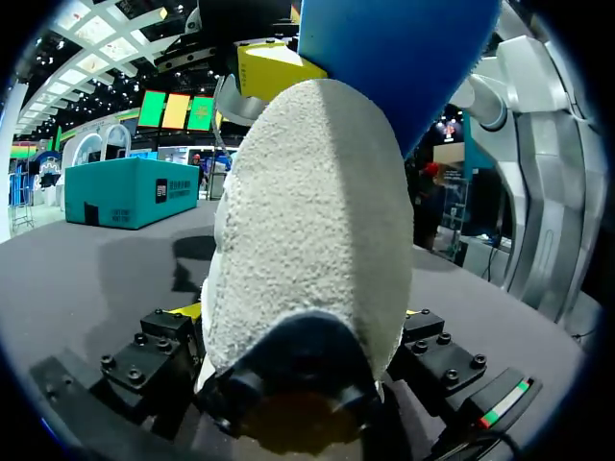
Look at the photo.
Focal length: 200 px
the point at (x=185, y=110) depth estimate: 4.2 m
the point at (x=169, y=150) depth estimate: 4.4 m
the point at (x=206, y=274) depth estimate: 0.2 m
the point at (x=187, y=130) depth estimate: 4.4 m
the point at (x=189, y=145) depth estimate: 4.5 m
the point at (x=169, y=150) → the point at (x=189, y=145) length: 0.6 m
